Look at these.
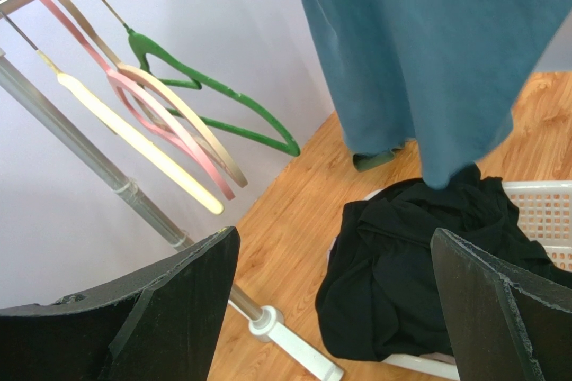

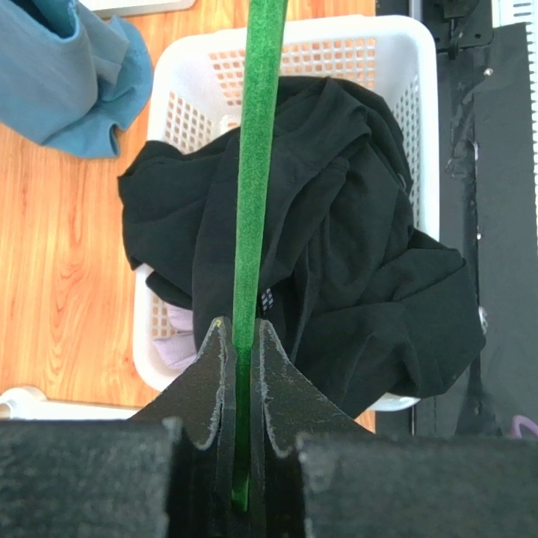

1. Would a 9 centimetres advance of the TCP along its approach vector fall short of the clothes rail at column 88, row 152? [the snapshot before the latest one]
yep
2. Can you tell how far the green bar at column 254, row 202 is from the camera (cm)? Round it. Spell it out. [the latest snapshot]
ten centimetres
